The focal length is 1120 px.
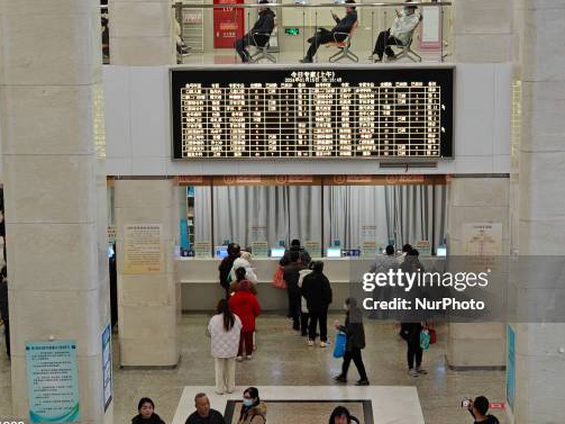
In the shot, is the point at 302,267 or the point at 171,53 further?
the point at 302,267

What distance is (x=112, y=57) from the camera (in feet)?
42.9

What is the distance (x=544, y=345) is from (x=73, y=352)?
3916 millimetres

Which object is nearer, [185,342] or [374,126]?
[374,126]

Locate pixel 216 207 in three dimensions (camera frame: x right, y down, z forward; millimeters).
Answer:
(-1052, -71, 17849)

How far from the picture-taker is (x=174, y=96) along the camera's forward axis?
13.0 meters

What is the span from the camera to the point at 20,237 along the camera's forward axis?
358 inches

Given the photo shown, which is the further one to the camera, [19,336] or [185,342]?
[185,342]

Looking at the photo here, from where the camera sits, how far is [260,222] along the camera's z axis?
17.9 m

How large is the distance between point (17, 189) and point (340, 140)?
487 centimetres

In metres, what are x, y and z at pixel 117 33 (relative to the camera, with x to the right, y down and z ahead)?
(-1.92, -2.07, 13.06)

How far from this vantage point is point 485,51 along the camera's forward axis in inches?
506

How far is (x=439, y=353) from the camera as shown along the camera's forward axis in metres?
14.7

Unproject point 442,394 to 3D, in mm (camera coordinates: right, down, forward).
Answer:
(1841, 2100, 12967)

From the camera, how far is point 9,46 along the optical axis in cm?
882

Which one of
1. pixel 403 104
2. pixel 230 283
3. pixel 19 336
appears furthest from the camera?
pixel 230 283

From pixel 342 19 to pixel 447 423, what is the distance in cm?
501

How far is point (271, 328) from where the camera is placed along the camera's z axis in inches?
631

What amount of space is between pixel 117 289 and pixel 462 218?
14.8 feet

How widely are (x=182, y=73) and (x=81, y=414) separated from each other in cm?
480

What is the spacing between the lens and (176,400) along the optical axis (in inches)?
500

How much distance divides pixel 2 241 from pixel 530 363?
15350mm

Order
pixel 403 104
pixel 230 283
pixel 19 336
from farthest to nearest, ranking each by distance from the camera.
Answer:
1. pixel 230 283
2. pixel 403 104
3. pixel 19 336
